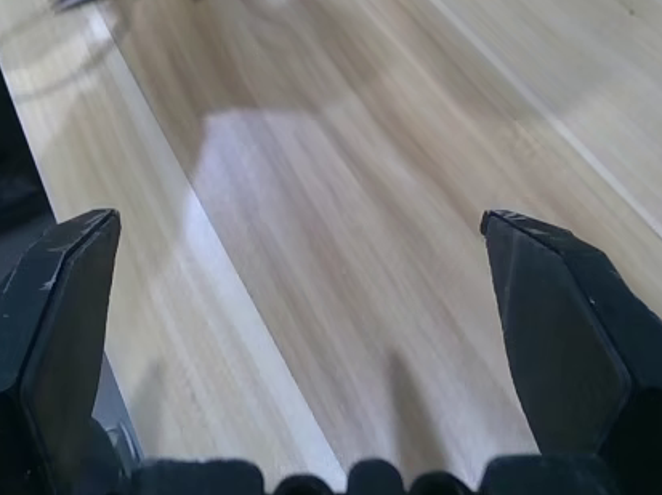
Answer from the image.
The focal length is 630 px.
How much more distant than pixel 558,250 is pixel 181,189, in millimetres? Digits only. 137
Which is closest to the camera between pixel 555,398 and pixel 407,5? pixel 555,398
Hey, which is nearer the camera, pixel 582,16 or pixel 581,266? pixel 581,266
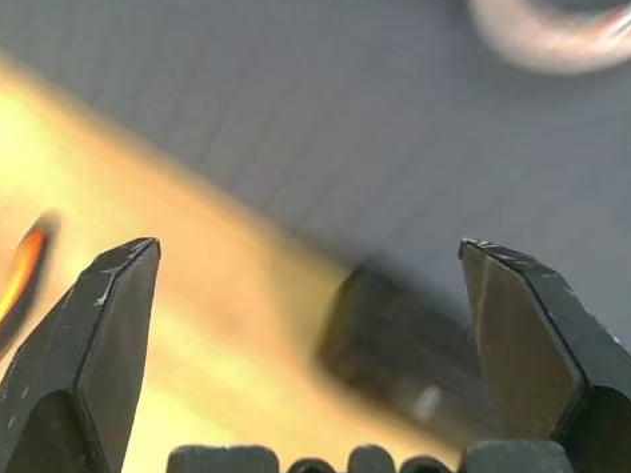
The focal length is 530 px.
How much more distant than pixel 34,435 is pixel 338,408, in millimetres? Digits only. 208
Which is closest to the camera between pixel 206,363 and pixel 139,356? pixel 139,356
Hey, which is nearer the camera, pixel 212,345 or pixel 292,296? pixel 212,345
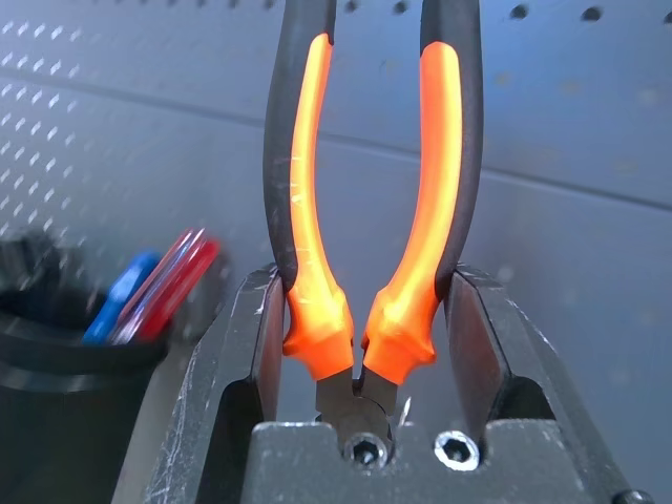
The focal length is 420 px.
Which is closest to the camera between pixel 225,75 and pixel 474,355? pixel 474,355
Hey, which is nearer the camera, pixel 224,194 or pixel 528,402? pixel 528,402
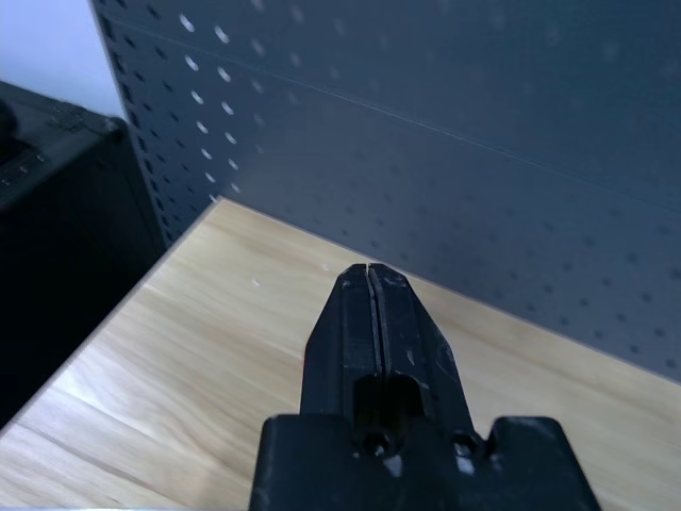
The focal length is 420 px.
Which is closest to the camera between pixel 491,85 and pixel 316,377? pixel 316,377
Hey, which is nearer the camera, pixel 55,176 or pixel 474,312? pixel 474,312
